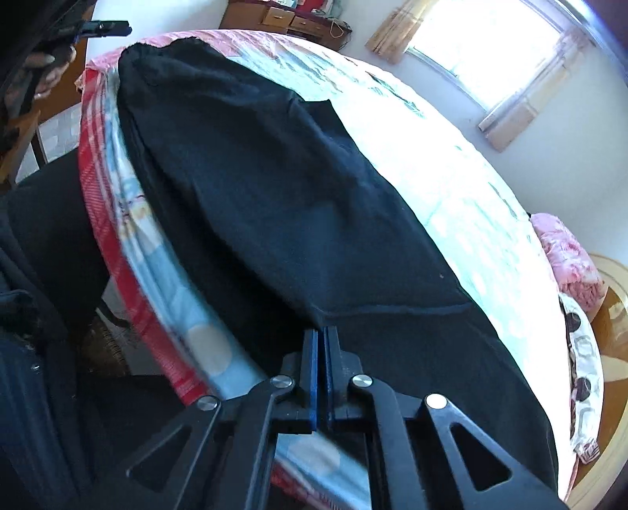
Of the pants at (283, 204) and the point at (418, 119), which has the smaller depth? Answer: pants at (283, 204)
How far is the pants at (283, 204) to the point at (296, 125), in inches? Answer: 3.9
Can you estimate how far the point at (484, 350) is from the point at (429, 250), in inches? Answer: 4.3
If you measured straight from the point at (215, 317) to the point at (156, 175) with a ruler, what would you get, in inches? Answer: 4.6
